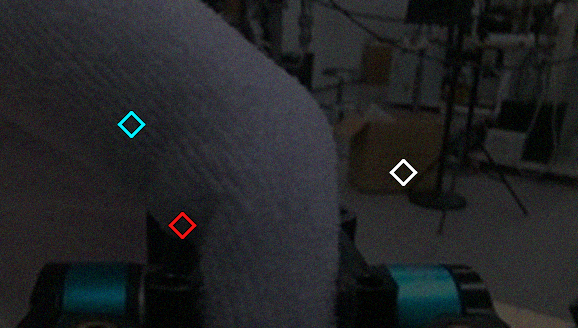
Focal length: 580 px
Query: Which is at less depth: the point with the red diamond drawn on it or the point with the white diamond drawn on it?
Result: point with the red diamond drawn on it
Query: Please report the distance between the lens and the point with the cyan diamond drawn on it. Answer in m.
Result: 0.08
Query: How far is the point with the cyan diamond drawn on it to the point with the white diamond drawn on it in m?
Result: 3.05
